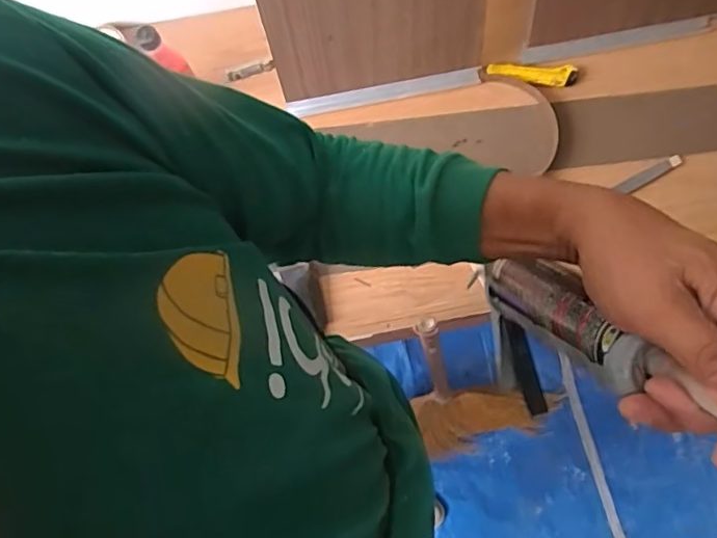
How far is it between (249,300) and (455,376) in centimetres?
124.0

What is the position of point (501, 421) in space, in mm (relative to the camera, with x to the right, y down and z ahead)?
(354, 377, 1453)

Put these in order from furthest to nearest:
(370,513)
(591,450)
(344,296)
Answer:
(591,450), (344,296), (370,513)

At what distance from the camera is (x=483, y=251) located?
396 mm

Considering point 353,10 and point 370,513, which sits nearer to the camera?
point 370,513

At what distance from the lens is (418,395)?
1438 millimetres

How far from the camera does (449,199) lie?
38.1cm

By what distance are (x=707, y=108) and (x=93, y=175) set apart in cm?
100.6

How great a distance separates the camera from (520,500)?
4.683ft

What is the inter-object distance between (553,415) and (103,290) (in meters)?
1.372

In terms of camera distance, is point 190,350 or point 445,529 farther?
point 445,529

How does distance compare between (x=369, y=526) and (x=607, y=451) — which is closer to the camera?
(x=369, y=526)

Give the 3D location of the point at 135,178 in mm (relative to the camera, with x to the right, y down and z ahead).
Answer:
(-95, -39, 257)

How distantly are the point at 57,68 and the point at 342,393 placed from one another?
0.238 metres

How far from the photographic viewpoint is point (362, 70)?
90.8 centimetres

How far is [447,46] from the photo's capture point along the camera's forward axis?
0.867m

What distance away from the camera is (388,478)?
42.8 centimetres

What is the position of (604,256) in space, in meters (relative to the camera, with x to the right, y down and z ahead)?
(0.128, -0.007, 0.304)

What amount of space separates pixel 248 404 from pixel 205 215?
93 millimetres

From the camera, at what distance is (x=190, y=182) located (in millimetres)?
287

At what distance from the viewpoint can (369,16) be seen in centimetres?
83.0

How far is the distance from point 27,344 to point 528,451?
1407mm

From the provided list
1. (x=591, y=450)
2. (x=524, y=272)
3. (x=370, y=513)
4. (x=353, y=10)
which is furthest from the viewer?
(x=591, y=450)
